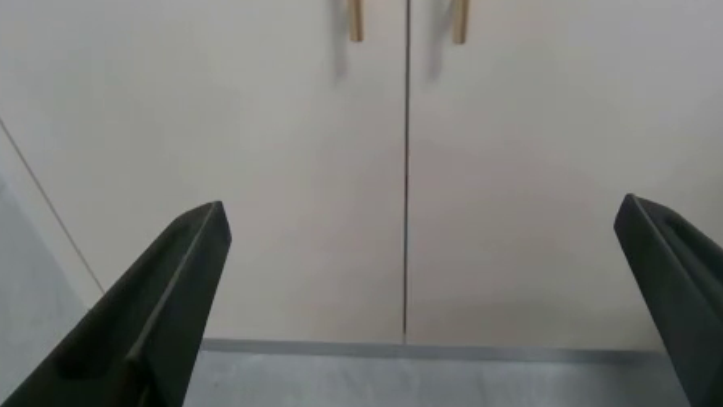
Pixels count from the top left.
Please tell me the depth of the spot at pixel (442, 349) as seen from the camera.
748 millimeters
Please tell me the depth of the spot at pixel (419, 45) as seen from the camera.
412 millimeters
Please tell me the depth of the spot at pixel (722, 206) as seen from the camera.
496 millimeters
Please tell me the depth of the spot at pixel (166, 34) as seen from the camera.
421 millimeters
